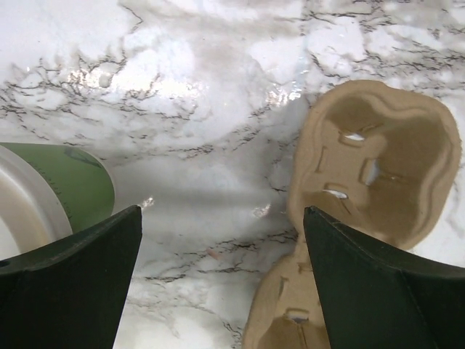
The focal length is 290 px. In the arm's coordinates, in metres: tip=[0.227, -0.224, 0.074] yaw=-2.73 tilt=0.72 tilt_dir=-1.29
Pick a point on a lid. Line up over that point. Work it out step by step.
Lid: at (30, 228)
Going straight down, the gripper lands at: (216, 189)
Offset right in the picture ≈ -0.068 m
Offset up in the picture ≈ 0.010 m (as if seen from straight overhead; perspective puts the point's pixel below the landing spot)
Picture right, in the arm's axes = (cos(yaw), sin(yaw)) = (cos(-2.73), sin(-2.73)) = (-0.916, -0.400)
Picture up, in the arm's axes = (-sin(yaw), cos(yaw)) = (0.400, -0.916)
Move = offset right × picture right + offset up × picture up = -0.068 × (-0.916, -0.400) + 0.010 × (0.400, -0.916) = (0.066, 0.018) m
Target = tip + move = (0.227, -0.224) + (0.066, 0.018) = (0.293, -0.206) m
Distance to move = √(0.066² + 0.018²) = 0.068 m
Lined up before the move (within 0.02 m)? 0.068 ≥ 0.02, so no
